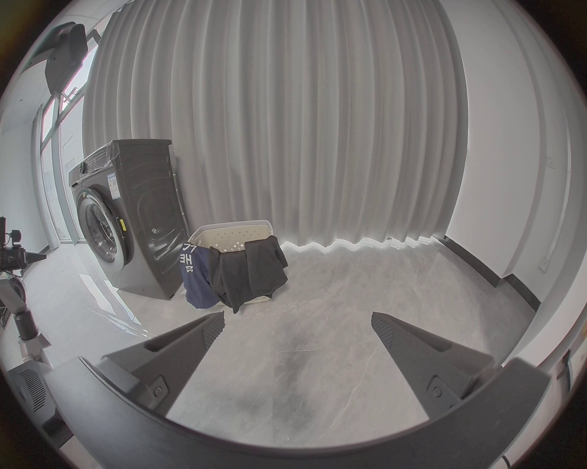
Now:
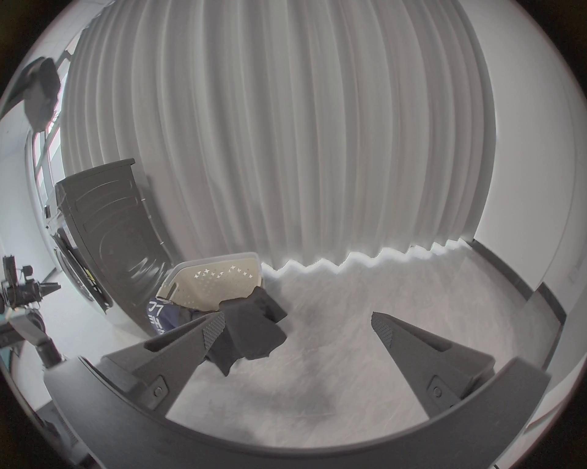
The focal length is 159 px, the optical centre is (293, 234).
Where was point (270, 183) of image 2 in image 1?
[278, 175]
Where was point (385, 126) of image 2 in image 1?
[367, 140]
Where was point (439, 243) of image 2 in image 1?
[412, 238]
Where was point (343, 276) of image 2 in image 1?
[330, 255]
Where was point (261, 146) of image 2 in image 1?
[275, 146]
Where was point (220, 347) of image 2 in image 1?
[236, 283]
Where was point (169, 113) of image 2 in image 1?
[205, 110]
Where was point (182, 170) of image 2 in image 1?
[209, 157]
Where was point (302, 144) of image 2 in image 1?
[305, 148]
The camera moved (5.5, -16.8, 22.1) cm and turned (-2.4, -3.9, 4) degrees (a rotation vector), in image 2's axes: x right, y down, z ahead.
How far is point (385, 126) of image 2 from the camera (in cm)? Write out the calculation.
Same point in image 1: (367, 140)
Lens distortion: too large to triangulate
Depth by eye ≈ 59.8 cm
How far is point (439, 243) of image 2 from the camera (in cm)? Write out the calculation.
Same point in image 1: (412, 238)
Lens distortion: too large to triangulate
Depth by eye ≈ 93.7 cm
